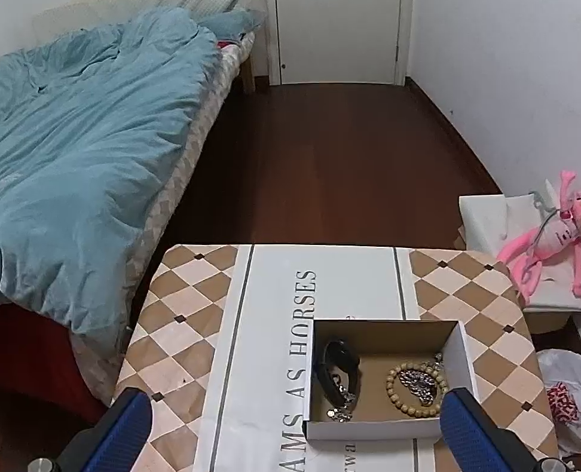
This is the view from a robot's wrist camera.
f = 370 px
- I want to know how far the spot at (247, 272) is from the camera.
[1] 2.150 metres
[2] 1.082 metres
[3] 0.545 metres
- [3] 0.545 metres
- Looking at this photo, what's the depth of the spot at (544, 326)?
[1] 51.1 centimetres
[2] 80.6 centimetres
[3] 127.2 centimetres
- [2] 80.6 centimetres
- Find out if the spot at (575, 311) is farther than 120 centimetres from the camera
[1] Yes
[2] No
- [2] No
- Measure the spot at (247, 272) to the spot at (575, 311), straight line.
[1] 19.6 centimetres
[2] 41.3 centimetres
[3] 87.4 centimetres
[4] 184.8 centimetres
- [3] 87.4 centimetres
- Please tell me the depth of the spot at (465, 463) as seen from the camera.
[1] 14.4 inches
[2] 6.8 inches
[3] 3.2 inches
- [3] 3.2 inches
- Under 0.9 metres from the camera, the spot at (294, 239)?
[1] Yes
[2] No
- [2] No
